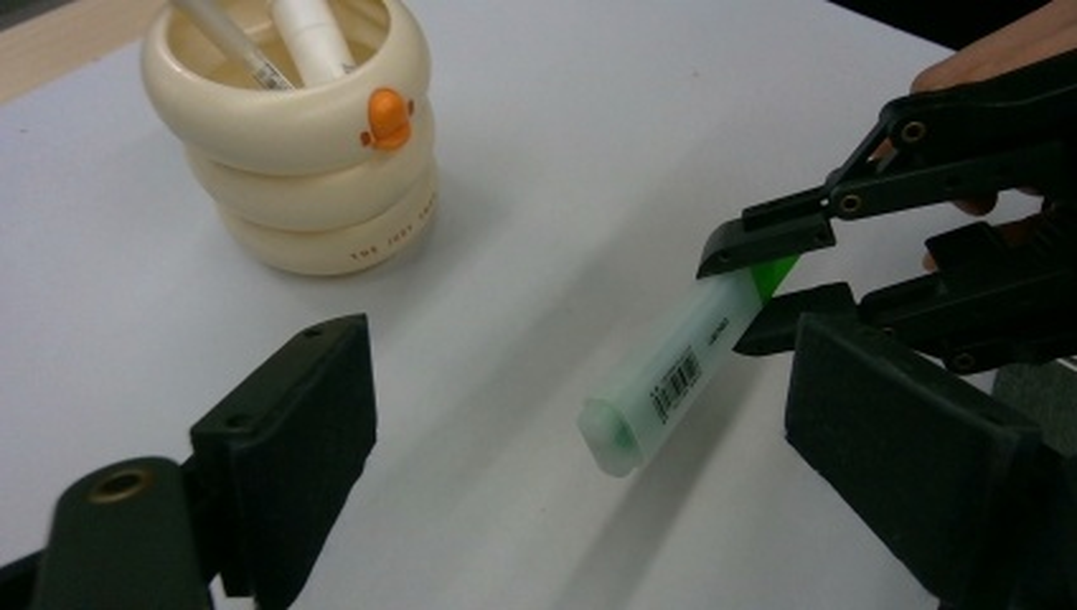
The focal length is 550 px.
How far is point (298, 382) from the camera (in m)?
0.07
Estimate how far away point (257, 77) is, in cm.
21.7
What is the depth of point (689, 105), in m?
0.35
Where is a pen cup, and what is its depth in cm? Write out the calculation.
Position in the image: (311, 163)
Edges: (179, 137), (433, 137)
Span in the image = 433 - 179 = 254 px
Physical span ≈ 9.3 cm
Distance from the camera = focal length × physical span / span in the image = 550 × 9.3 / 254 = 20.1 cm
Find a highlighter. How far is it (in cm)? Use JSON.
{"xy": [638, 405], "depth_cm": 14.5}
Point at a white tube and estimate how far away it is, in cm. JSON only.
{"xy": [316, 34], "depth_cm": 22.0}
